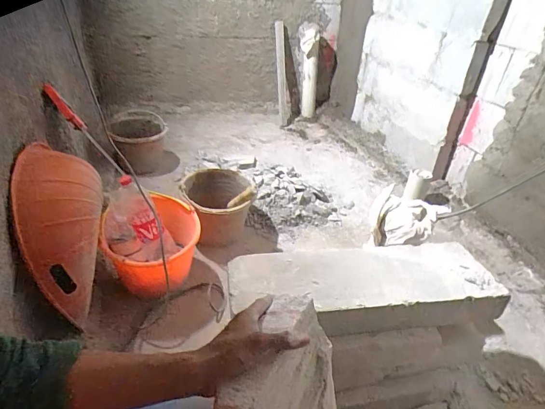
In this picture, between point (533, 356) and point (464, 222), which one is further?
point (464, 222)

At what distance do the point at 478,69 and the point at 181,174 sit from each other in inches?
50.29

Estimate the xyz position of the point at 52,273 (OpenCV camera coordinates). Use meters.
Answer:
(-0.481, 0.150, 0.822)

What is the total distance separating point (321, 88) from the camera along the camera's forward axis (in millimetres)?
2354

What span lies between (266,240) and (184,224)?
0.35 meters

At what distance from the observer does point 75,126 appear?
121.1 cm

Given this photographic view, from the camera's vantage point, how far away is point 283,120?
2.46m

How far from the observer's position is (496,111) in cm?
142.9

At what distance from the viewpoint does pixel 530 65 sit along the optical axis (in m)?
1.28

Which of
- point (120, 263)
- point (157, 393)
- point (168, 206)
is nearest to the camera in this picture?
point (157, 393)

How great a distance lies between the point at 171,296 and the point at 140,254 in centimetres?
16.2

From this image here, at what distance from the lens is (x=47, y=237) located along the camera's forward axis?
2.664ft

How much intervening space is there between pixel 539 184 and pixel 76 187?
4.615 feet

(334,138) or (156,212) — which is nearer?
(156,212)

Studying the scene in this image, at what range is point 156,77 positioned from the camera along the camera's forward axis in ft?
7.24

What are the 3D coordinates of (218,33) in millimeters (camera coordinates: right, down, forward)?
(-274, -871, 1916)

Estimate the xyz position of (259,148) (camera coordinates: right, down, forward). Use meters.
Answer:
(-0.072, -0.307, 2.055)

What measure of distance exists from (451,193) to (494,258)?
0.36 meters

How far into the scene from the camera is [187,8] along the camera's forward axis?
190.2 centimetres

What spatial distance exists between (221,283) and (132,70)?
5.124 ft

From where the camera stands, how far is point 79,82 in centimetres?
158.2

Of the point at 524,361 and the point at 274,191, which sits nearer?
the point at 524,361

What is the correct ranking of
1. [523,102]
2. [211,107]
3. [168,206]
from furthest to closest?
1. [211,107]
2. [523,102]
3. [168,206]
